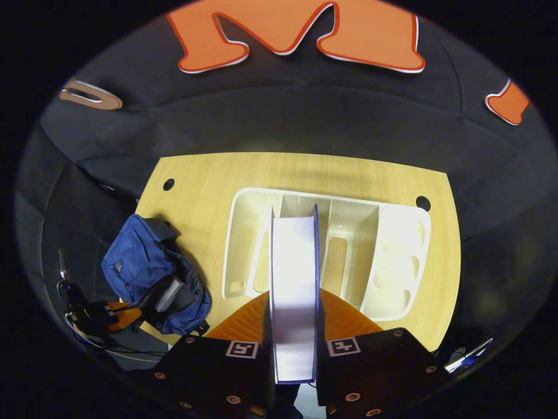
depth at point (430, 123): 0.24 m.
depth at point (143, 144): 0.48 m.
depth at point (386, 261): 0.26 m.
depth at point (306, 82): 0.24 m.
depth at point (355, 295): 0.31 m.
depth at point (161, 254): 0.42 m.
